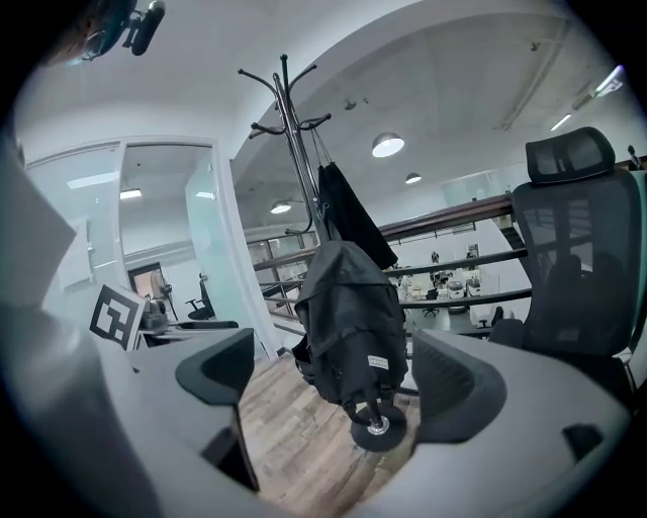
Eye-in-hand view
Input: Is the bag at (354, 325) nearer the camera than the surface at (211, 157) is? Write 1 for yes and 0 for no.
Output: 1
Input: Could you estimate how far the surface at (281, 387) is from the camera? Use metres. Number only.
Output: 0.967
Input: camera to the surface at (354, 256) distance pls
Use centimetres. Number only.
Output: 30.3
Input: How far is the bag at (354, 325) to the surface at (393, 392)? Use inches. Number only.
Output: 9.1
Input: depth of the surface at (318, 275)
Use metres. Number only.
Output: 0.300
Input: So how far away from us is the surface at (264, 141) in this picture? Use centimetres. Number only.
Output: 121.0
